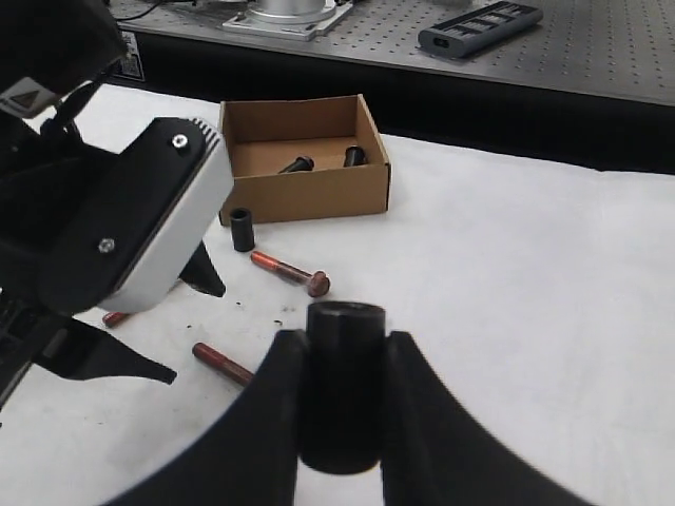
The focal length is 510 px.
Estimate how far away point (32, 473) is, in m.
0.272
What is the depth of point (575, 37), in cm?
71.5
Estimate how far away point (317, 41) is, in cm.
66.5
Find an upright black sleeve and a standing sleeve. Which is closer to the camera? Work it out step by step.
Upright black sleeve: at (344, 390), depth ≈ 11.2 cm
Standing sleeve: at (243, 227), depth ≈ 41.0 cm
Comparison: 11.2 < 41.0
Answer: upright black sleeve
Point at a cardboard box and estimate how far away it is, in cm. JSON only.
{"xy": [306, 195], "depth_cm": 44.3}
